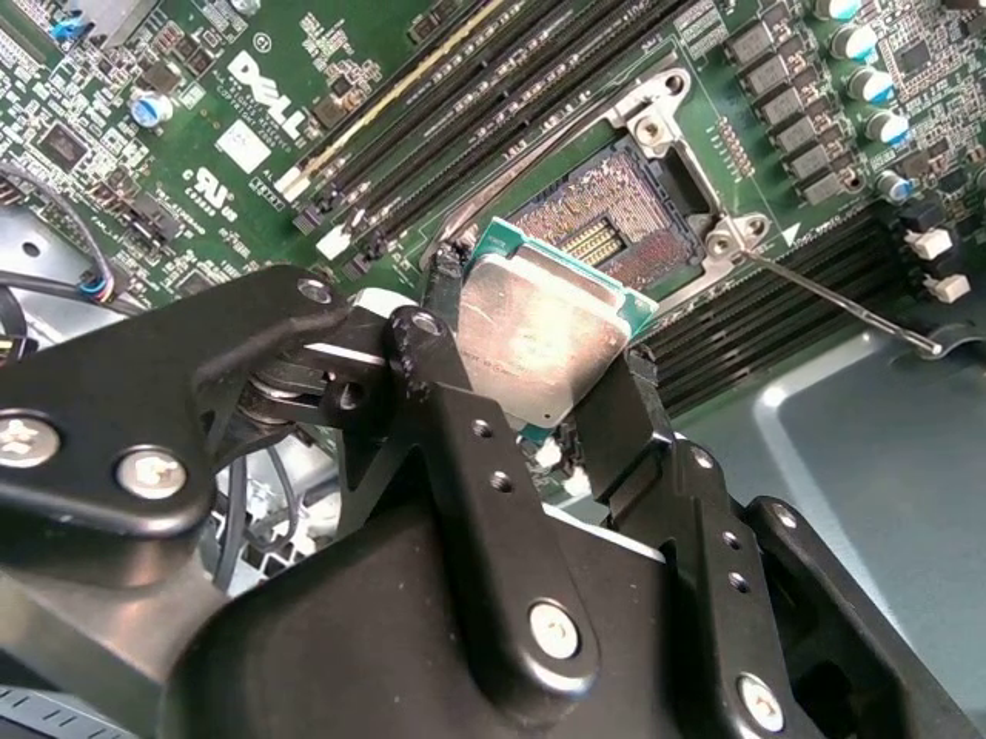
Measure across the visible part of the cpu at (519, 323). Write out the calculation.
Real size ≈ 4.0 cm
Edge pixels: (461, 291), (604, 370)
Size in pixels = √((604 − 461)² + (370 − 291)²) = 163 px
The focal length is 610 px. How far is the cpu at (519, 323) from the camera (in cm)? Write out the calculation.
Depth = focal length × real size ÷ size in pixels = 610 × 4.0 ÷ 163 = 15.0 cm
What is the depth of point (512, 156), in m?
0.189
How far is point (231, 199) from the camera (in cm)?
20.0
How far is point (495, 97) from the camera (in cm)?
17.9
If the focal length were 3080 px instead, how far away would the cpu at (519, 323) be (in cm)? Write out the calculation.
Depth = focal length × real size ÷ size in pixels = 3080 × 4.0 ÷ 163 = 75.6 cm
